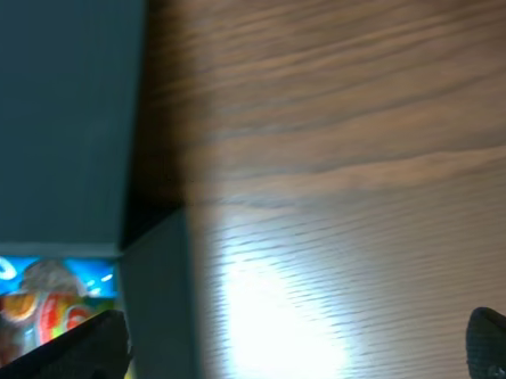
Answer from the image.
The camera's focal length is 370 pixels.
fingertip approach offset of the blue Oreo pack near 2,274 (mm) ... 94
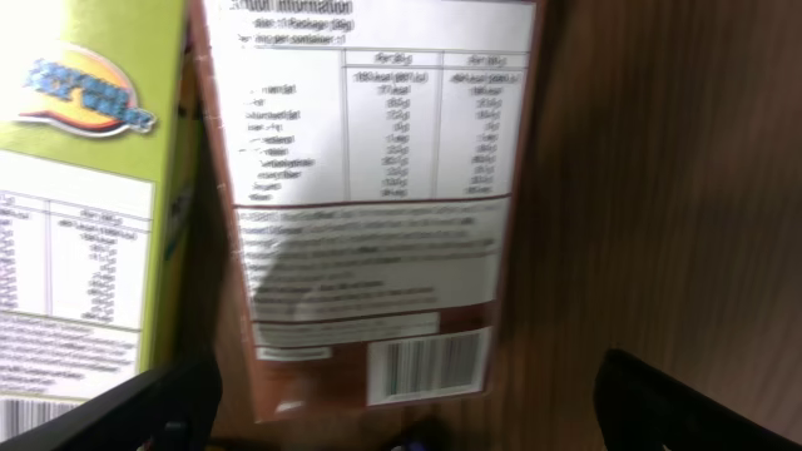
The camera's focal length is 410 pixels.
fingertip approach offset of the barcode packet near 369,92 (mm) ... 22
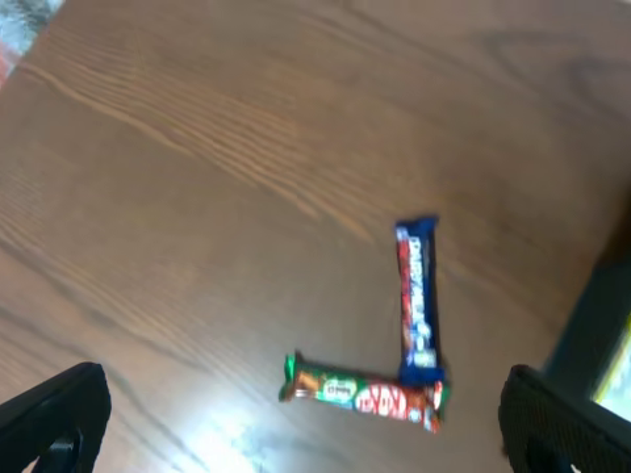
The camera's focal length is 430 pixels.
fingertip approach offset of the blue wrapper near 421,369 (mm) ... 202
